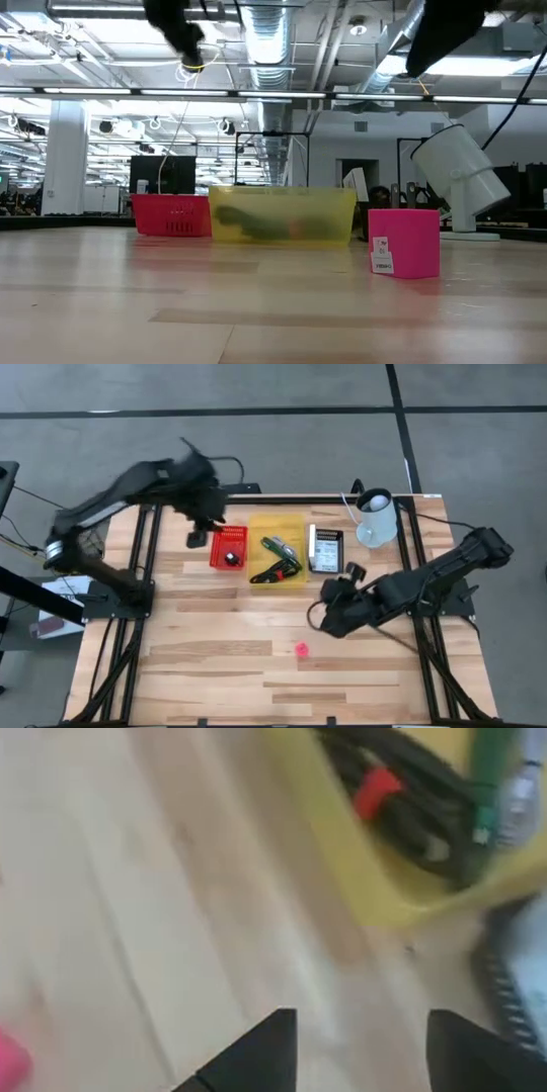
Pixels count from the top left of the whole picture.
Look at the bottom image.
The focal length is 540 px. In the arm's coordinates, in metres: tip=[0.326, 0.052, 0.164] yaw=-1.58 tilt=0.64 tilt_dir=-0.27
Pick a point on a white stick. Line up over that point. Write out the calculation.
White stick: at (526, 753)
Spot straight below the gripper: (268, 1058)
Error right in the picture ≈ 0.160 m
Error up in the picture ≈ 0.193 m
Picture right, in the arm's axes = (cos(yaw), sin(yaw)) = (cos(-1.58), sin(-1.58)) = (-0.009, -1.000)
Picture up, in the arm's axes = (-sin(yaw), cos(yaw)) = (1.000, -0.009)
Move = error right × picture right + error up × picture up = 0.160 × (-0.009, -1.000) + 0.193 × (1.000, -0.009) = (0.192, -0.162) m
New position = tip + move = (0.326, 0.052) + (0.192, -0.162) = (0.518, -0.110) m
Distance to move = √(0.192² + (-0.162)²) = 0.251 m
Already lined up (within 0.02 m)? 0.251 ≥ 0.02, so no
